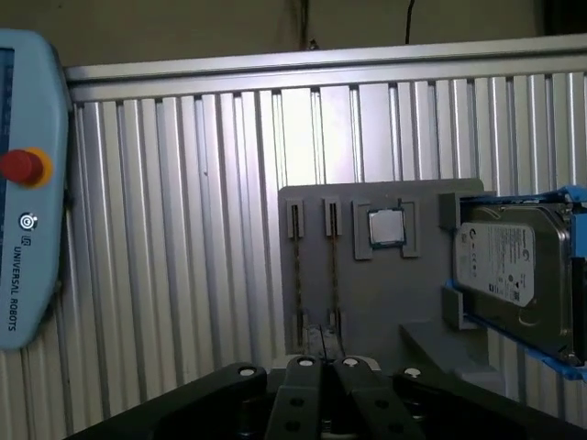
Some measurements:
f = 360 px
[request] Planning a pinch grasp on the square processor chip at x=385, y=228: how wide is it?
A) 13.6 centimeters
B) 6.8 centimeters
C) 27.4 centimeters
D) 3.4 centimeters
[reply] D
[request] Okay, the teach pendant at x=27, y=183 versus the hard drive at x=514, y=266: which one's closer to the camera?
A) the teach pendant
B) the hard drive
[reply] B
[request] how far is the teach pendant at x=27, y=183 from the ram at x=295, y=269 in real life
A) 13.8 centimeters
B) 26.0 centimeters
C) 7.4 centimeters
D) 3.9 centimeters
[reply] B
